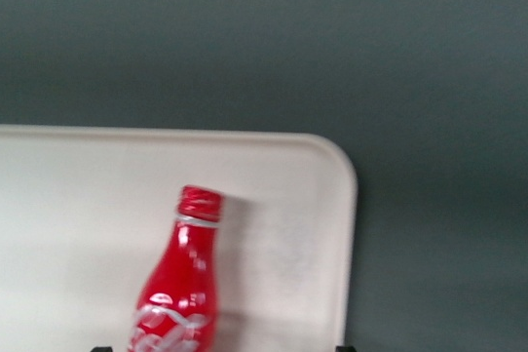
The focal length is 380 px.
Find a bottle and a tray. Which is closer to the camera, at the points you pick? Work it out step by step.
Bottle: pixel (170, 327), depth ≈ 22.1 cm
Tray: pixel (25, 233), depth ≈ 30.0 cm
Depths: 22.1 < 30.0
Closer: bottle
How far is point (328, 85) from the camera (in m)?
0.259
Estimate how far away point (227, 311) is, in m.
0.266
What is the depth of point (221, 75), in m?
0.273
